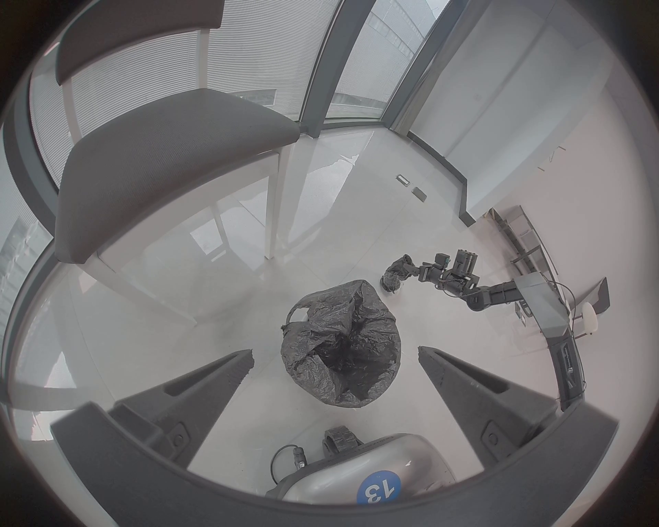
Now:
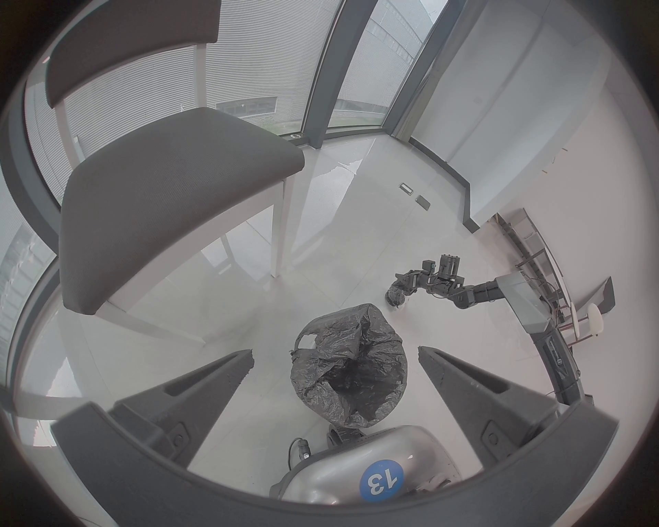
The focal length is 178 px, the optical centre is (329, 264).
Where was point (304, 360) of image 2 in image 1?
[295, 332]
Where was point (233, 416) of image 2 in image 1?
hidden
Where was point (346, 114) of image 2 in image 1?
[345, 108]
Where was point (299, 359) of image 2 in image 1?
[290, 332]
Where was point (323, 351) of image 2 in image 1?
[315, 324]
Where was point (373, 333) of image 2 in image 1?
[366, 309]
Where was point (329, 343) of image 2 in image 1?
[321, 316]
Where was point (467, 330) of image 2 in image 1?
[461, 320]
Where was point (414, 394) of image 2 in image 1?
[408, 381]
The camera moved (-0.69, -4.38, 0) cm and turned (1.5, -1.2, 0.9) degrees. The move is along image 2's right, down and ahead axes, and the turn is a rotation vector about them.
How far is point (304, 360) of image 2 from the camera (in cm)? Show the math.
Same point in image 1: (295, 332)
Lens distortion: too large to triangulate
Depth ≈ 29.6 cm
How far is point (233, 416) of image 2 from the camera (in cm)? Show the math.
Same point in image 1: hidden, so can't triangulate
Depth ≈ 36.5 cm
